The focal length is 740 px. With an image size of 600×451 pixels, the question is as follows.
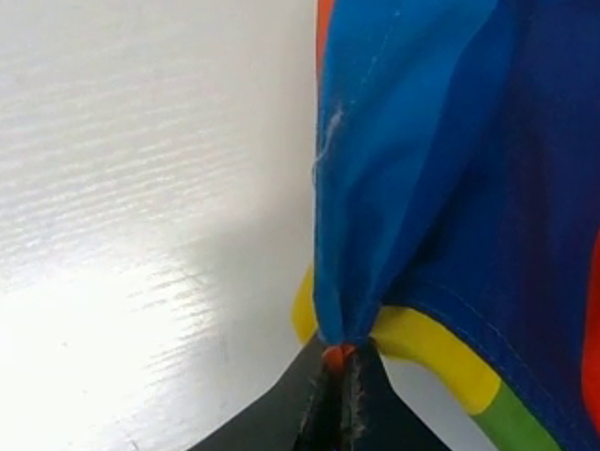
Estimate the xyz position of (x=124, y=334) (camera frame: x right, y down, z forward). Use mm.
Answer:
(-62, 39, 269)

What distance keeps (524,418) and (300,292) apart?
9.1 centimetres

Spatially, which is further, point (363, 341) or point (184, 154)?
point (184, 154)

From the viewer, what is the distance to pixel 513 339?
0.814 feet

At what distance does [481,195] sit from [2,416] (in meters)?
0.183

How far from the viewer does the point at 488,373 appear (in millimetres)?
242

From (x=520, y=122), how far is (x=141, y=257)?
14.4 centimetres

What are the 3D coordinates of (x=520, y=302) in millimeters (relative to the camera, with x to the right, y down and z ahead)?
(77, 27, 251)

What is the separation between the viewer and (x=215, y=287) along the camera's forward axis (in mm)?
273

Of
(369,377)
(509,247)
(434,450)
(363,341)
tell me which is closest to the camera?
(434,450)

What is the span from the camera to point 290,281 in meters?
0.275

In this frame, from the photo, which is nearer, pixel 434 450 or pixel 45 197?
pixel 434 450

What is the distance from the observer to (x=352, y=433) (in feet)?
0.296

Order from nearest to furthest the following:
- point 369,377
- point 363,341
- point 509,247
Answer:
point 369,377 → point 363,341 → point 509,247

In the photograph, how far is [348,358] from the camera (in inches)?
4.90

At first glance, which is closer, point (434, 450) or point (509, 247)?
point (434, 450)

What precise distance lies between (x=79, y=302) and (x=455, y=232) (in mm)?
135

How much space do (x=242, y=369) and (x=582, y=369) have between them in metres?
0.123

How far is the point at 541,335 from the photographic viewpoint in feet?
0.825

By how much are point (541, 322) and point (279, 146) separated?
116 mm

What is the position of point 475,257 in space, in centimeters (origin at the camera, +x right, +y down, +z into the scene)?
(6.0, 1.1, 24.7)

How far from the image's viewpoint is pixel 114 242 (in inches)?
10.70

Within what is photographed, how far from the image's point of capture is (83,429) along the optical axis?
26.5 centimetres
